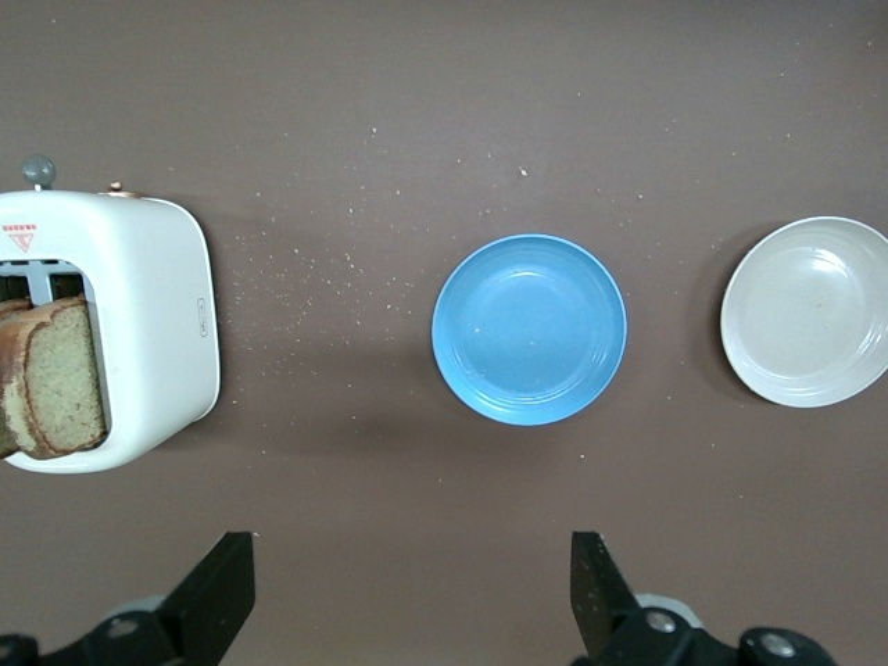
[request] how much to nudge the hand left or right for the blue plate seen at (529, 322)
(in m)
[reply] Best guess: 0.094 metres right.
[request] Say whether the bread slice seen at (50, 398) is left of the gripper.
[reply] yes
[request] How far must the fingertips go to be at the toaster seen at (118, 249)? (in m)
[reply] Estimated at 0.362 metres.
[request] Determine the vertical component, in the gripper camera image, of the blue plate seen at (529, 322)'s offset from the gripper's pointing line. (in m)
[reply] 0.044 metres up in the tool frame.
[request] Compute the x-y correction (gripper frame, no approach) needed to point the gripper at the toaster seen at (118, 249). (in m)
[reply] It's 0.240 metres left and 0.109 metres up.
